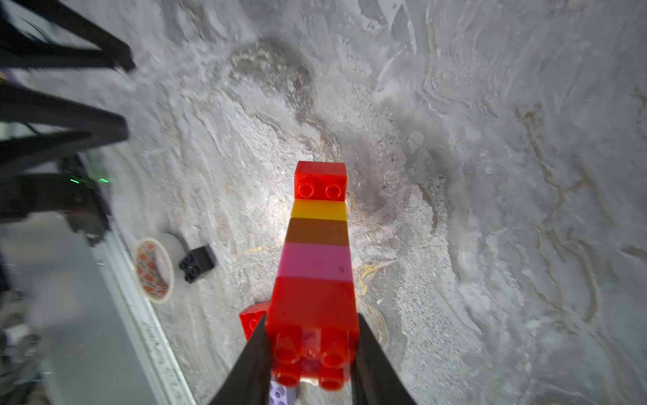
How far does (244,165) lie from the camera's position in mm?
256

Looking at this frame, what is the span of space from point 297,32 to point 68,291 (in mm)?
651

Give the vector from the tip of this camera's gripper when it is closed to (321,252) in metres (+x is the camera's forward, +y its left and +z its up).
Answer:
(0.006, -0.003, 0.028)

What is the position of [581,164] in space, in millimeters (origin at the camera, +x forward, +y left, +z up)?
(146, -173, 20)

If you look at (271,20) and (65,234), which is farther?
(65,234)

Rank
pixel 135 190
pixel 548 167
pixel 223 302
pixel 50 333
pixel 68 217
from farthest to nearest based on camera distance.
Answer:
1. pixel 50 333
2. pixel 68 217
3. pixel 135 190
4. pixel 223 302
5. pixel 548 167

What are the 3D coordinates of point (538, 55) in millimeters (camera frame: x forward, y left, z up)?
(149, -149, 87)

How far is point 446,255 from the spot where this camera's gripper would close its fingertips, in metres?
0.14

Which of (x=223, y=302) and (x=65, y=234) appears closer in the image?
(x=223, y=302)

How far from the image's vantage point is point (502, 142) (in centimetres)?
16.1

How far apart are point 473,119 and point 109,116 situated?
23.6 centimetres

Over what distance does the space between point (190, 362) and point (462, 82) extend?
17.81 inches

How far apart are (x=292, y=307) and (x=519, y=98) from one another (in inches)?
7.64

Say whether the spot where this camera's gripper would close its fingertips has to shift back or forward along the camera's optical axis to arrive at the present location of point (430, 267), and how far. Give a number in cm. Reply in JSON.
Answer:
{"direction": "forward", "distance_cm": 9.2}

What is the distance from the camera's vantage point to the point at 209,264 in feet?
0.95

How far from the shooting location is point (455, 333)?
0.18 meters

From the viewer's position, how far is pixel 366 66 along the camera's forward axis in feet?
0.63

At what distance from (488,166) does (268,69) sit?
0.695 ft

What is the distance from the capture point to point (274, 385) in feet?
0.80

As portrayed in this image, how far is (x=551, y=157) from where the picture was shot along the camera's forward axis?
151 mm

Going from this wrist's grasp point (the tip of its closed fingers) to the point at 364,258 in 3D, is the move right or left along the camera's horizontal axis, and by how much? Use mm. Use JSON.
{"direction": "right", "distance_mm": 46}

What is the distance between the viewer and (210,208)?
11.23 inches

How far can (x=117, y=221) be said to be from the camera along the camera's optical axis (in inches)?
14.87

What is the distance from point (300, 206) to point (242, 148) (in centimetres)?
15.7

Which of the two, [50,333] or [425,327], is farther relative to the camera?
[50,333]

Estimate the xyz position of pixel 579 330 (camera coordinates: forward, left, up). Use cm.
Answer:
(15.4, -18.1, -8.4)

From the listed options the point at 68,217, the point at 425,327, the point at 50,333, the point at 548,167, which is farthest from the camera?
the point at 50,333
